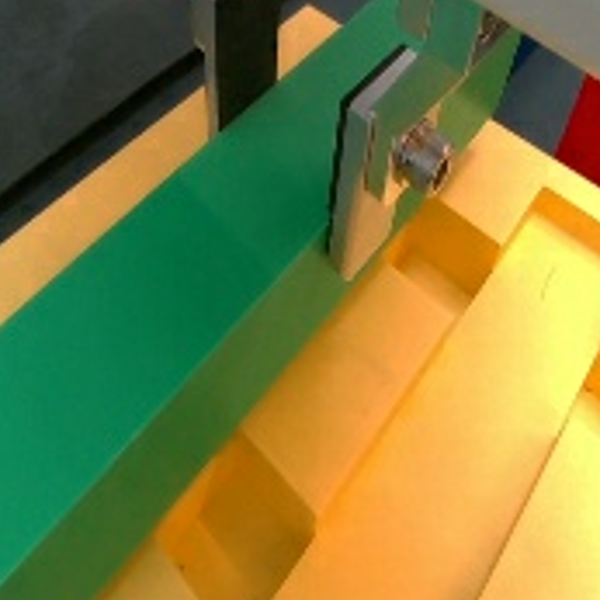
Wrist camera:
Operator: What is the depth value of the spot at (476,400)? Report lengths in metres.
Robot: around 0.177 metres
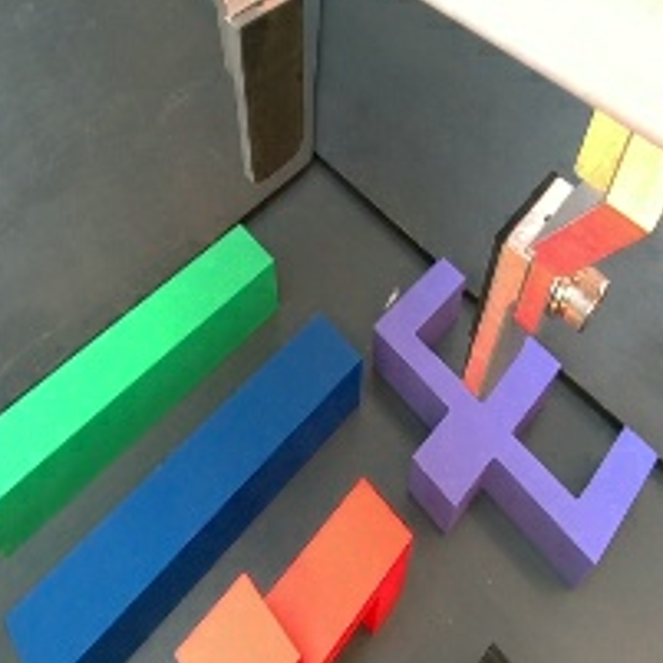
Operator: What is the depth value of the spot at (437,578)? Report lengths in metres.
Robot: around 0.276 metres
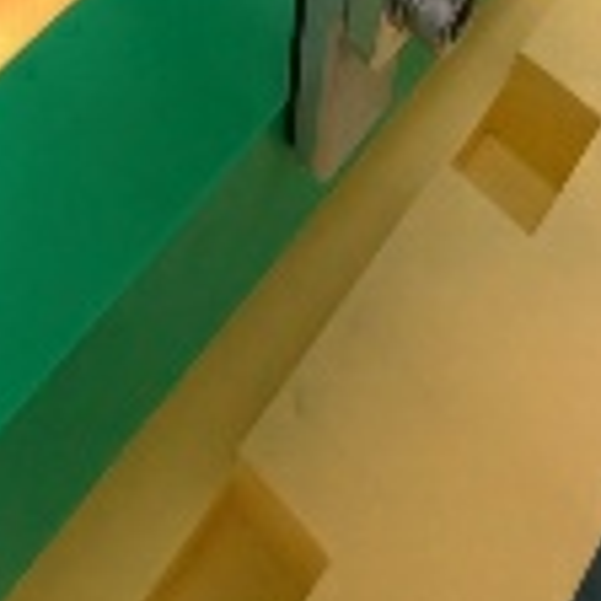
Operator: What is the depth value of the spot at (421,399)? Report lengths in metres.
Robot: around 0.170 metres
